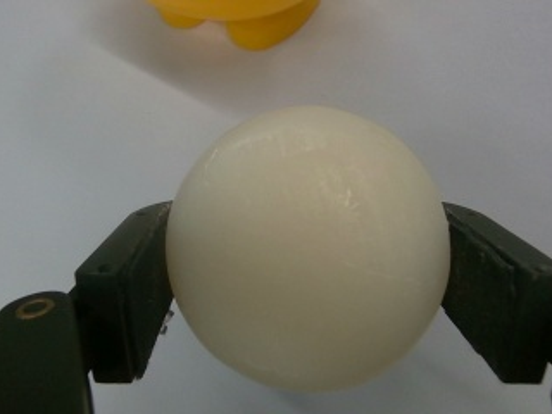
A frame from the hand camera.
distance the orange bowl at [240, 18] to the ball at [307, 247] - 10.8 cm.
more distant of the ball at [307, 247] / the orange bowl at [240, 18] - The orange bowl.
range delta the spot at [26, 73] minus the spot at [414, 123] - 4.6 cm.
